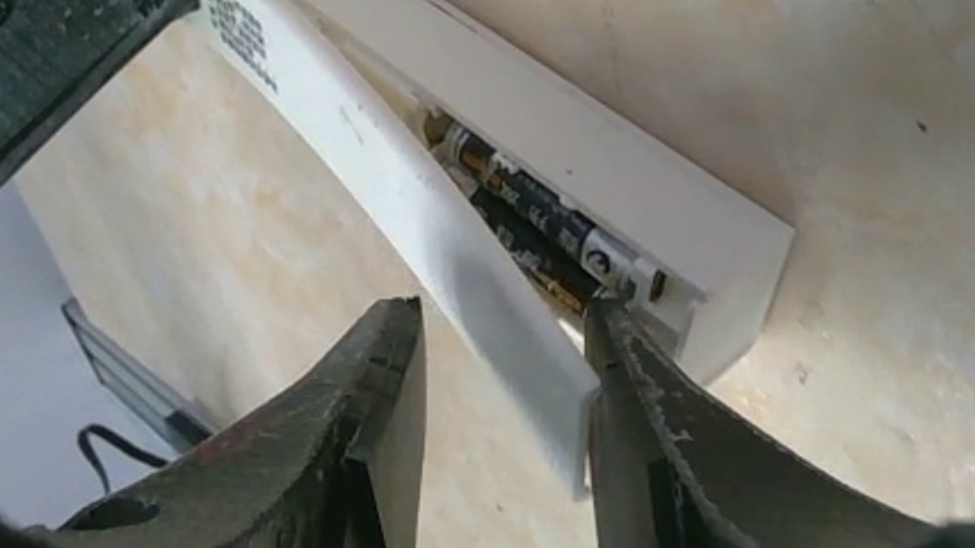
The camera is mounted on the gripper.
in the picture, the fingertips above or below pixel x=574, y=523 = above
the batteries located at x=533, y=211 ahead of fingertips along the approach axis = 0.013 m
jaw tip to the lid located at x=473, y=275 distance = 0.011 m
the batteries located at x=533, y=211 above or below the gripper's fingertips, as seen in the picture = above
